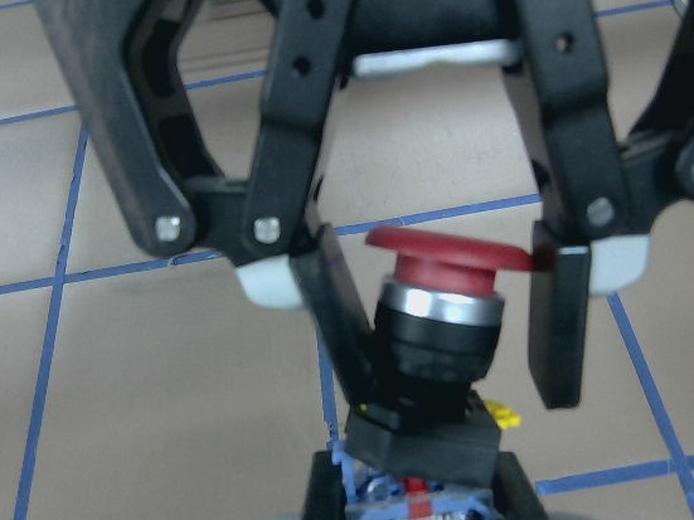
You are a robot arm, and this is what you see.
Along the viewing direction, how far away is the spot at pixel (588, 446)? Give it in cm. about 40.4 centimeters
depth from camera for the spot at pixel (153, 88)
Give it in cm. about 11.1 centimeters
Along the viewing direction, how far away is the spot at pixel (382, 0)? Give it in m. about 0.099 meters
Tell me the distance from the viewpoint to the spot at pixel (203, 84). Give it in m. about 0.667 meters
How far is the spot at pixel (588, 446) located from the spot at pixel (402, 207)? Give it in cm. about 25.6 centimeters
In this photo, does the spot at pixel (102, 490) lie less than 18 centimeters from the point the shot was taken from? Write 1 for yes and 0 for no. 0
